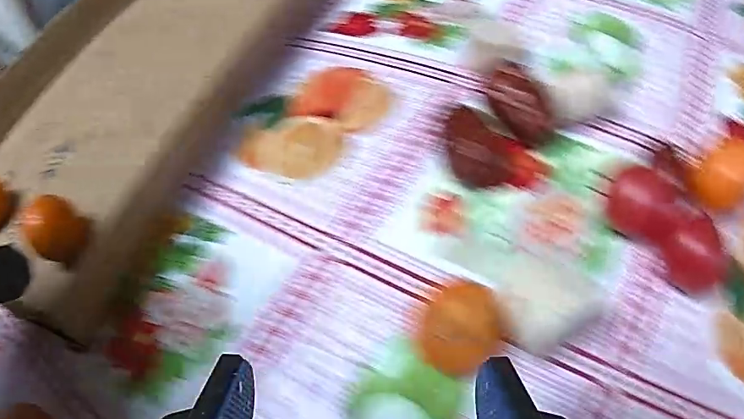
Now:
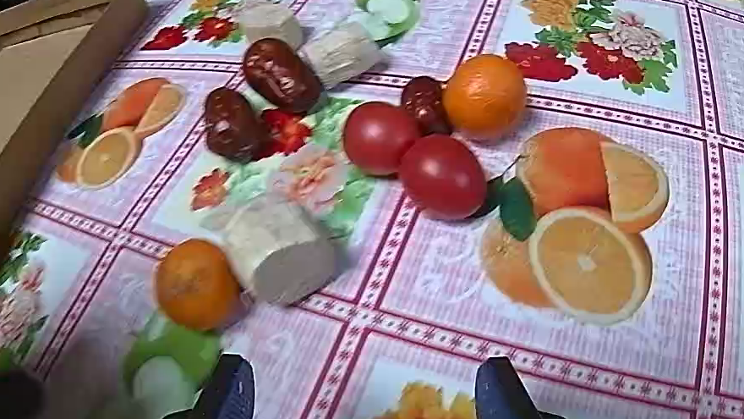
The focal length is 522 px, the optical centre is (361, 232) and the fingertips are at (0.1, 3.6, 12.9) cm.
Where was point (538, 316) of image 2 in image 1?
out of view
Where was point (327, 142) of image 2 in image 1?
[567, 187]
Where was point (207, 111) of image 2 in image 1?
[434, 124]
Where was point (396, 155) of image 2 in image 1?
[661, 224]
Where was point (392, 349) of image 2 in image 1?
[634, 410]
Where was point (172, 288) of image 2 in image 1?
[442, 330]
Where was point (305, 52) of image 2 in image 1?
[547, 86]
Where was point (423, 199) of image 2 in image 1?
[674, 270]
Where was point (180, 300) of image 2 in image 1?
[447, 344]
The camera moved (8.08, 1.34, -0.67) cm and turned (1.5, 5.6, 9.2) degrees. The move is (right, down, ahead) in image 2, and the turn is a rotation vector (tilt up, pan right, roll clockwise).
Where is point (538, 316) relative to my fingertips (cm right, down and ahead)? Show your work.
In image 1: out of view, so can't triangulate
Estimated depth ≈ 16.8 cm
Right of the camera ≈ 6.0 cm
Down from the camera ≈ 2.8 cm
Offset = (right, down, depth) - fingertips = (6.0, 2.8, 16.8) - (0.1, 3.6, 12.9) = (5.9, -0.8, 3.9) cm
Would closing now pinch that exact spot? no
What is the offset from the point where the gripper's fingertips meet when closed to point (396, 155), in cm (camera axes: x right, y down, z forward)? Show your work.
In image 1: (661, 224)
Lens distortion: too large to triangulate
Estimated depth ≈ 20.0 cm
Right of the camera = (x - centre x) × depth / focal length = (396 - 361) × 20.0 / 522 = 1.3 cm
Down from the camera = (y - centre y) × depth / focal length = (155 - 232) × 20.0 / 522 = -3.0 cm
Offset = (right, down, depth) - fingertips = (1.3, -3.0, 20.0) - (0.1, 3.6, 12.9) = (1.2, -6.6, 7.1) cm
Would closing now pinch that exact spot? no
